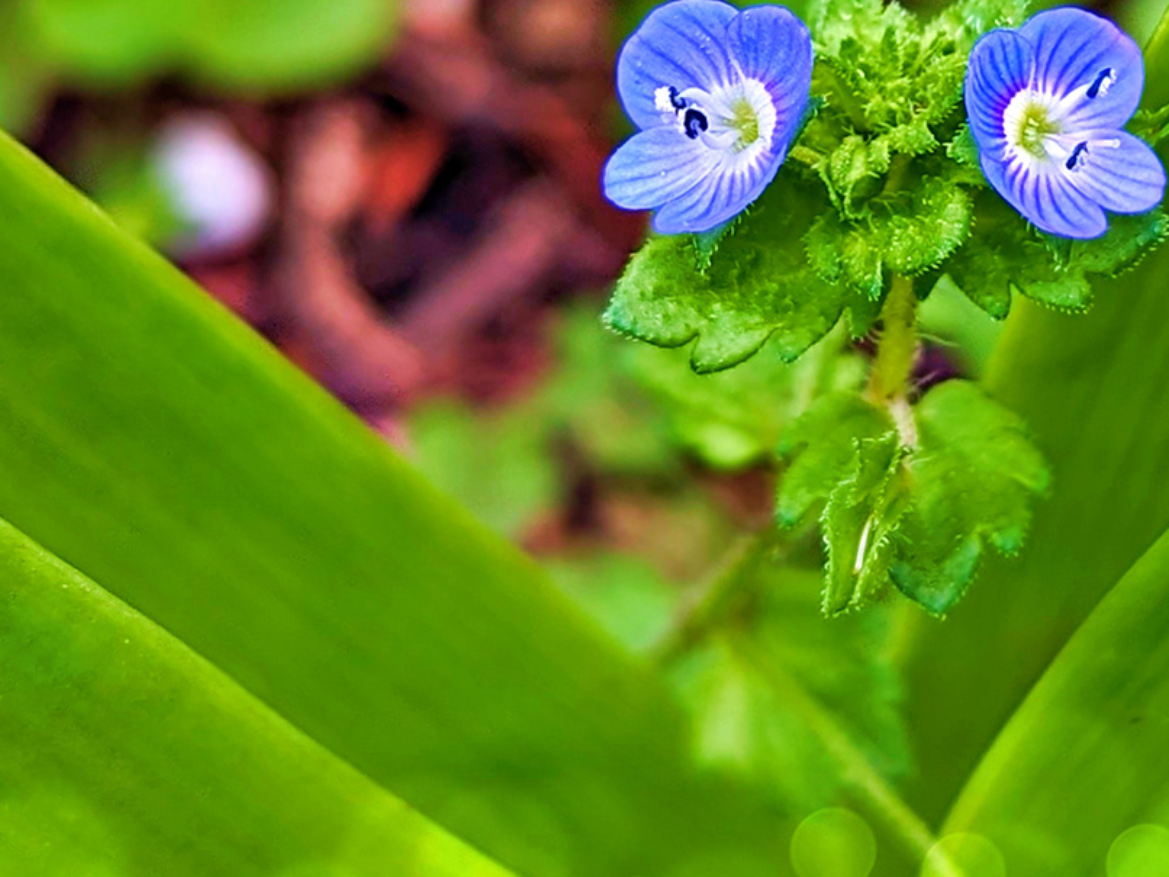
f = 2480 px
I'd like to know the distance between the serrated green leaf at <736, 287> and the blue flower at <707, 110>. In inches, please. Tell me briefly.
About 0.3 inches apart.
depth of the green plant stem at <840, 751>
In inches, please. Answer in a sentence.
It's 4.5 inches away.
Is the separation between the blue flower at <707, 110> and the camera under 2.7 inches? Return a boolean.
False
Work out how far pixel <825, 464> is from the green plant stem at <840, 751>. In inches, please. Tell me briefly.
0.7 inches or so.
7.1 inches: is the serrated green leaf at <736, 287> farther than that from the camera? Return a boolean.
False
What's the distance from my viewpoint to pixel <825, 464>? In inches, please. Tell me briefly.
About 4.1 inches from the camera.
